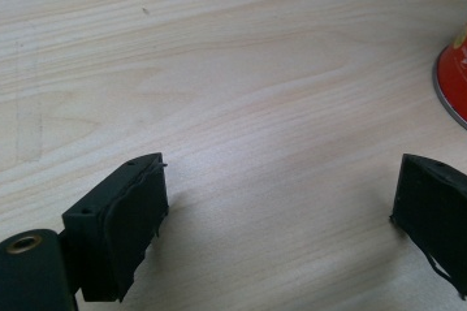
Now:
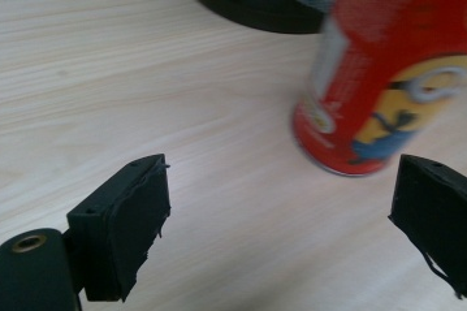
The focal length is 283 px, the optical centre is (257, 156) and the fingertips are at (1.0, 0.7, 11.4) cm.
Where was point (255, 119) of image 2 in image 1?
[384, 72]
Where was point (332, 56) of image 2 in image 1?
out of view
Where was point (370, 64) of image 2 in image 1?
out of view
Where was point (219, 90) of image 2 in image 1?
[333, 35]
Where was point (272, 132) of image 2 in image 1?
[409, 89]
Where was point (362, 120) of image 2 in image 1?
out of view
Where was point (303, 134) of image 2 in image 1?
[459, 92]
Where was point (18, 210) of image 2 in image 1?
[99, 165]
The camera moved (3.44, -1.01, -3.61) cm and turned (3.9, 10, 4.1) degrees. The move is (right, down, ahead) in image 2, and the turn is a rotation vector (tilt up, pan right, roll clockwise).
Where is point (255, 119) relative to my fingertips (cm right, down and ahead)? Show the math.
Same point in image 1: (384, 72)
Lens distortion: small
Corrected for the turn = (384, 72) rotated by (-3.9, -10, -4.1) degrees = (322, 90)
Shift in x = 322 - 255 = 67 px
Pixels from centre = 322 - 257 = 65 px
Depth = (focal length × move right - pixels from centre × move ahead) / shift = (283 × 3.44 - 65 × (-3.61)) / 67 = (973.52 - (-234.65)) / 67 = 1208.17 / 67 = 18.0 cm
Right of the camera = (x - centre x) × depth / focal length = (255 - 257) × 18.0 / 283 = -0.1 cm
Down from the camera = (y - centre y) × depth / focal length = (119 - 156) × 18.0 / 283 = -2.4 cm
From the fingertips = (right, down, depth) - fingertips = (-0.1, -2.4, 18.0) - (1.0, 0.7, 11.4) = (-1.1, -3.1, 6.6) cm
Between the fingers? no
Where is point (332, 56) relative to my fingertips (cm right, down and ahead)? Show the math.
Same point in image 1: out of view, so can't triangulate
Depth by eye ≈ 12.3 cm
Right of the camera = (x - centre x) × depth / focal length = (332 - 257) × 12.3 / 283 = 3.3 cm
Down from the camera = (y - centre y) × depth / focal length = (56 - 156) × 12.3 / 283 = -4.3 cm
From the fingertips = (right, down, depth) - fingertips = (3.3, -4.3, 12.3) - (1.0, 0.7, 11.4) = (2.3, -5.0, 0.9) cm
Between the fingers? no
